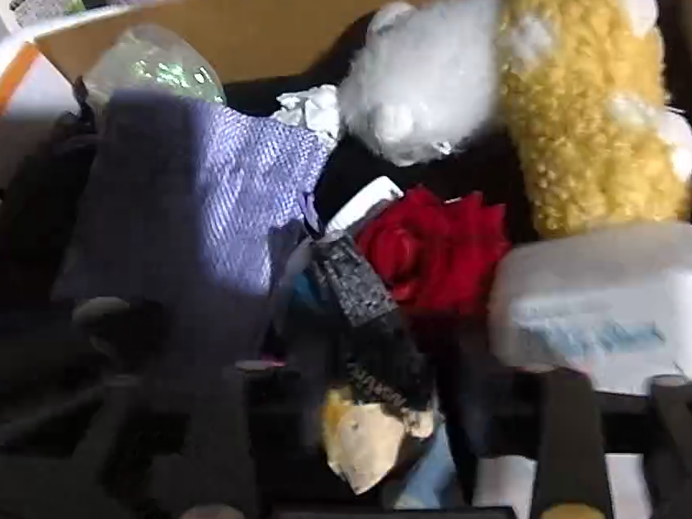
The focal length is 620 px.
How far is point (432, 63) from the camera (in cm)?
20.3
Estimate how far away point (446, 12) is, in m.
0.21
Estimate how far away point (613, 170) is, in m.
0.17
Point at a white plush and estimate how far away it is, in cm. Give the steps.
Position in the image: (418, 90)
Opposite edges: (416, 162), (421, 6)
Apparent size = √((421 - 416)² + (162 - 6)²) = 156 px
Actual size ≈ 5.5 cm
Distance from the camera = focal length · actual size / apparent size = 620 · 5.5 / 156 = 21.9 cm
